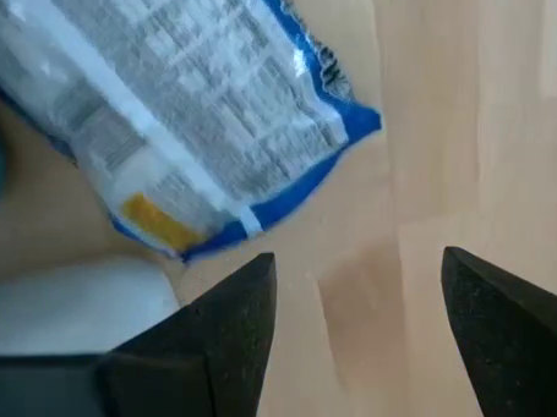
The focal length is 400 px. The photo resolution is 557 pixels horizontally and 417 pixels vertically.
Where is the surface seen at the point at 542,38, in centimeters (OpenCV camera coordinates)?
(12.6, -8.2, 17.7)

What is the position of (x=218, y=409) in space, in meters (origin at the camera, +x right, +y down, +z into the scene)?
(-0.009, 0.032, 0.065)

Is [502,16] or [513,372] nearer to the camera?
[513,372]

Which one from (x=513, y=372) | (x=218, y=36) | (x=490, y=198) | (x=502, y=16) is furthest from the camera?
(x=490, y=198)

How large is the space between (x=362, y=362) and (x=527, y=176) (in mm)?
145

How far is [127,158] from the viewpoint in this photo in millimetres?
146

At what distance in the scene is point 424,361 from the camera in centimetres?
24.7

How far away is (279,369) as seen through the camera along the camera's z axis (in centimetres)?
23.7

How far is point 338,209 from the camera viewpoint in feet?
0.661

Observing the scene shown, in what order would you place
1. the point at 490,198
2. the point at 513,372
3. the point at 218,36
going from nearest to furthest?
1. the point at 513,372
2. the point at 218,36
3. the point at 490,198

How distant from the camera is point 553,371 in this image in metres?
0.057

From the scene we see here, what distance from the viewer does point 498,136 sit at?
7.63 inches

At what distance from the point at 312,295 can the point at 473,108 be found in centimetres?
12.8

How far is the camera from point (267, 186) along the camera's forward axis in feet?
0.523

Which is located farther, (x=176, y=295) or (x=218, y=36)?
(x=176, y=295)

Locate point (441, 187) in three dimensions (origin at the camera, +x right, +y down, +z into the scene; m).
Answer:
(0.086, -0.011, 0.202)

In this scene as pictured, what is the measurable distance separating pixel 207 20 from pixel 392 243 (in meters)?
0.143

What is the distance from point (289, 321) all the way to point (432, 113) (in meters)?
0.135

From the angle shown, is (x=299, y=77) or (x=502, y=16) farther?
(x=502, y=16)

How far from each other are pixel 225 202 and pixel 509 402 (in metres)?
0.115

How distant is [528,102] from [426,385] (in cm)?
18.7

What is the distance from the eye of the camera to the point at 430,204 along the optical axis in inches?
8.07

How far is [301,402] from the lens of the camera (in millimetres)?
249
